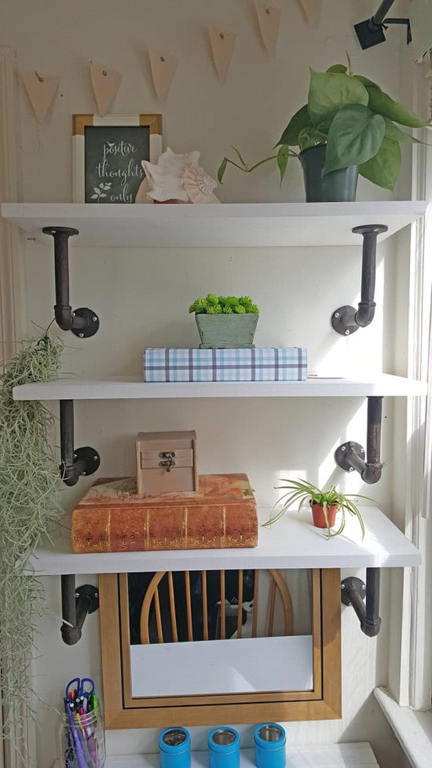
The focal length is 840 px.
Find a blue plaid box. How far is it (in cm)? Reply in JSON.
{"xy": [225, 364], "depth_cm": 141.9}
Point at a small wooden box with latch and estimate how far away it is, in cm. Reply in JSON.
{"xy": [166, 462], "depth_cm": 148.6}
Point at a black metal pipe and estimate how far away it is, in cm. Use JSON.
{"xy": [63, 278], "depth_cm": 147.3}
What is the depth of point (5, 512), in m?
1.414
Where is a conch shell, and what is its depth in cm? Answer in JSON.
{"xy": [177, 180], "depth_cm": 145.2}
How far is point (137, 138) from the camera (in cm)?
155.2
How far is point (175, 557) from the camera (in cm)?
143.4
